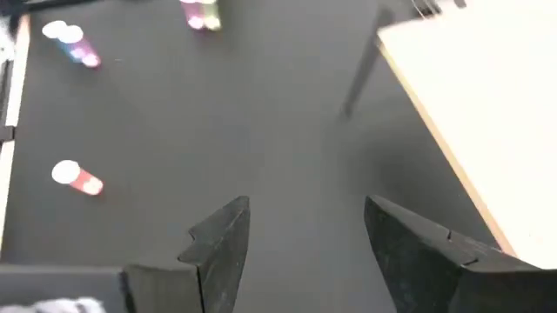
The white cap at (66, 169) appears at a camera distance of 32.3 centimeters.
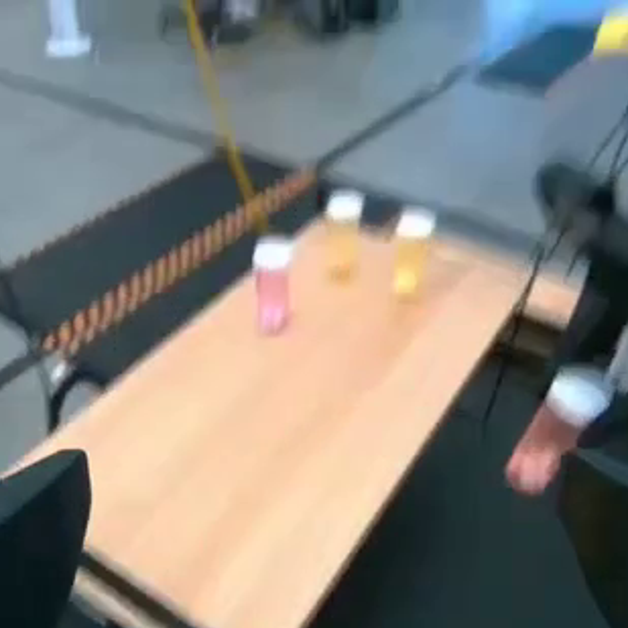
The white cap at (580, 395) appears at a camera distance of 29.7 centimeters.
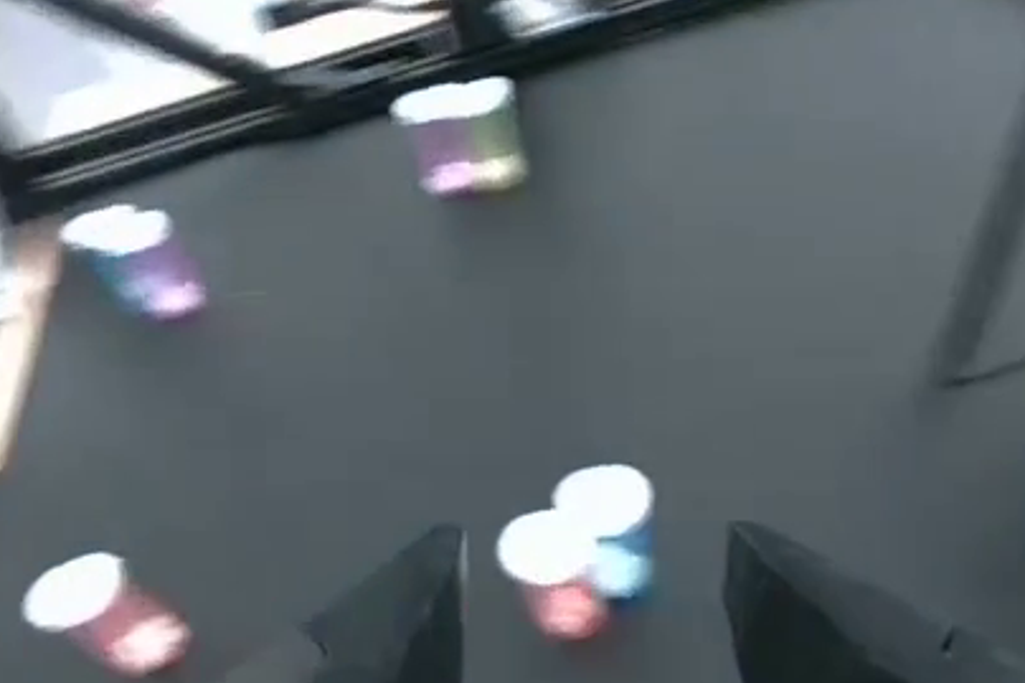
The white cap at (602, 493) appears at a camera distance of 29.2 centimeters.
